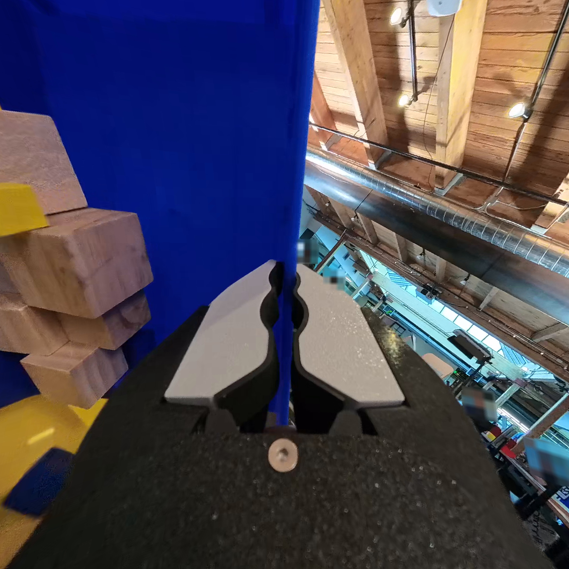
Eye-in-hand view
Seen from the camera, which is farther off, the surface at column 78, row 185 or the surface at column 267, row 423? The surface at column 267, row 423.
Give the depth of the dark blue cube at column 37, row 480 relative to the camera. About 6.5 in.
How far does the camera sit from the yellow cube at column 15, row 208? About 4.7 in.
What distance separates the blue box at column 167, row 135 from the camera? About 6.7 in.
